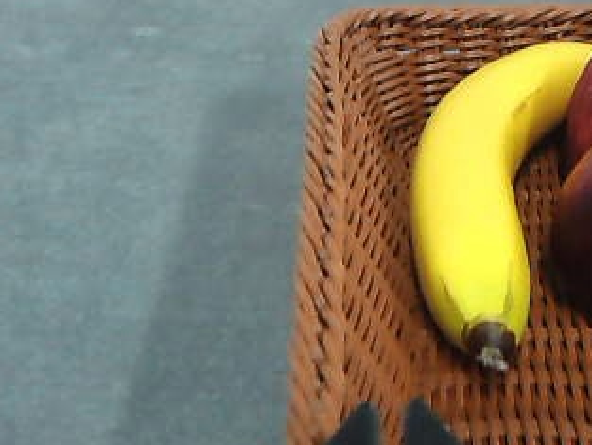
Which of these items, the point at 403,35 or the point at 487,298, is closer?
the point at 487,298

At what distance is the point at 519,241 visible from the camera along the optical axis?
0.891 feet

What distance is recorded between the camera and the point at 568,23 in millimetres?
384

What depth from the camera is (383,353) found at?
246 mm

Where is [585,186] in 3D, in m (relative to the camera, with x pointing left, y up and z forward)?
(-0.095, 0.012, 0.275)

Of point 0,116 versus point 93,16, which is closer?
point 0,116

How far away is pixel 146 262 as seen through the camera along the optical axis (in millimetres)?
343

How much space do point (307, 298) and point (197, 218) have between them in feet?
0.485

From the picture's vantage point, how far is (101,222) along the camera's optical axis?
0.367 metres

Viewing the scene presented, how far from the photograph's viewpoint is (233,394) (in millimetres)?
282

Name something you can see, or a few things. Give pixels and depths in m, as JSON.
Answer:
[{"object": "wicker basket", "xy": [343, 336], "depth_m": 0.213}, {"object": "banana", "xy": [471, 192], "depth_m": 0.287}]

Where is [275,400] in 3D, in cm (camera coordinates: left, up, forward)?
(0.7, -5.7, 27.9)

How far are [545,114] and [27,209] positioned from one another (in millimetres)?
222

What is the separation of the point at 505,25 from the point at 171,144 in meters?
0.167

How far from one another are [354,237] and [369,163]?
67 millimetres

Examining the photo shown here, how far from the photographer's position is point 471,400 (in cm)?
26.3

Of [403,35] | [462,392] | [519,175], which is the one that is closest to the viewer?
[462,392]

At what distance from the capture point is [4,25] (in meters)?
0.549
